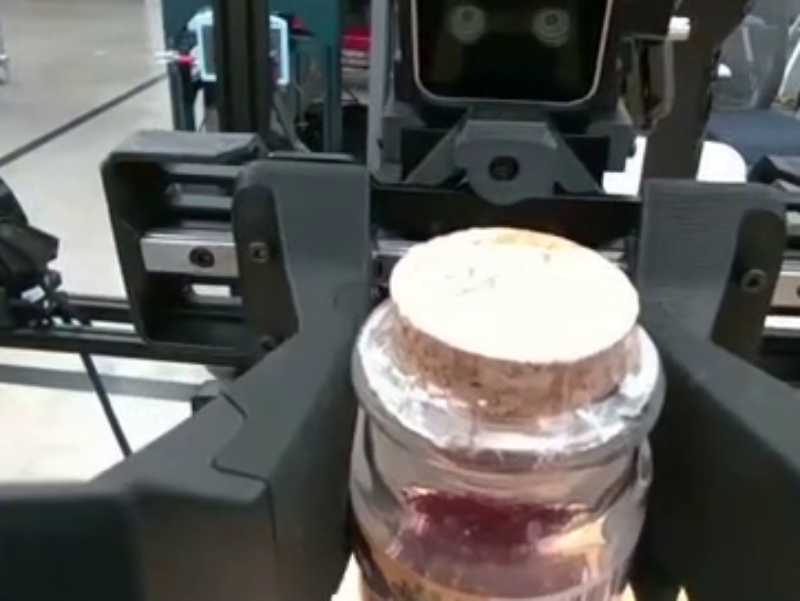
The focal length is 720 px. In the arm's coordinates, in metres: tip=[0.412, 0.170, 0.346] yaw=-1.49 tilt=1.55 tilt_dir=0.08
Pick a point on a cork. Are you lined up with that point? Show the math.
Cork: pixel (513, 308)
Going straight down, the gripper lands at: (501, 340)
Error right in the picture ≈ -0.002 m
Error up in the picture ≈ -0.019 m (as if seen from straight overhead; perspective puts the point's pixel above the landing spot)
Picture right, in the arm's axes = (cos(yaw), sin(yaw)) = (cos(-1.49), sin(-1.49)) = (0.081, -0.997)
Picture up, in the arm's axes = (-sin(yaw), cos(yaw)) = (0.997, 0.081)
Move = error right × picture right + error up × picture up = -0.002 × (0.081, -0.997) + (-0.019) × (0.997, 0.081) = (-0.019, 0.000) m
New position = tip + move = (0.412, 0.170) + (-0.019, 0.000) = (0.393, 0.170) m
Length of the move = √((-0.019)² + 0.000²) = 0.019 m
Lined up (within 0.02 m)? 0.019 < 0.02, so yes
